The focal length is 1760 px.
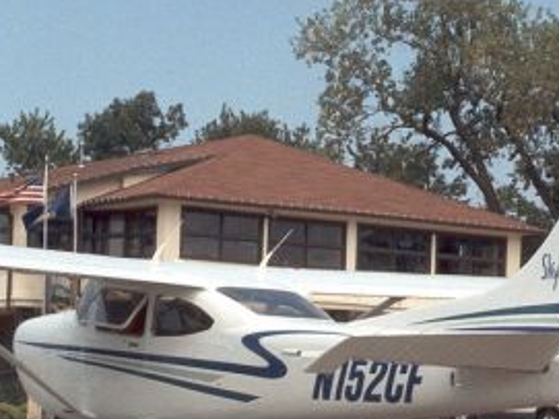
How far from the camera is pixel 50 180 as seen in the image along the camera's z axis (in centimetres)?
5275

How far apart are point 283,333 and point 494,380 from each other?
200cm

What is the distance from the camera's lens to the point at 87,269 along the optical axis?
54.8 ft

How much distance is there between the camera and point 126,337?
17.0 meters

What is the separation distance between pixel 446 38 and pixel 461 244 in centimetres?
1515

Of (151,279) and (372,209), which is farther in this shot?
(372,209)

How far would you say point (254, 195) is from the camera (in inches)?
1956

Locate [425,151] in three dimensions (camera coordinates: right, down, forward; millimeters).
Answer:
(5800, -2282, 69854)

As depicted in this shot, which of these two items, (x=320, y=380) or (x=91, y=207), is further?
(x=91, y=207)

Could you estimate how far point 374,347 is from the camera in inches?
540

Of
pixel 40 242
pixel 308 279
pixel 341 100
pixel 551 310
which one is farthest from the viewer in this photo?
pixel 341 100

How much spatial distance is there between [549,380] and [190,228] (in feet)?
113

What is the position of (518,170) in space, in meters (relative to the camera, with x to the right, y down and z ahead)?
(8.98, -1.46, 66.17)

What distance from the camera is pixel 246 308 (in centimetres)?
1632

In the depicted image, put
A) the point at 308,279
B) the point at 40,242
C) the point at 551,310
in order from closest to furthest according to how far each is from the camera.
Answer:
the point at 551,310, the point at 308,279, the point at 40,242

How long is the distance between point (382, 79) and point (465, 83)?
3172 millimetres

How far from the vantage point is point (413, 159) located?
7015 cm

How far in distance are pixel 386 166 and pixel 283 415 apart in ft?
177

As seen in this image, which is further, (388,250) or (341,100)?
(341,100)

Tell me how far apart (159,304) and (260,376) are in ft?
5.09

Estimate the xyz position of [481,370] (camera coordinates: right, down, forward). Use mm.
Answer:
(1732, 1378, 15033)

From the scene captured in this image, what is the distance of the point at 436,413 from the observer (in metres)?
15.3

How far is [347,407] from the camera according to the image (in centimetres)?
1543
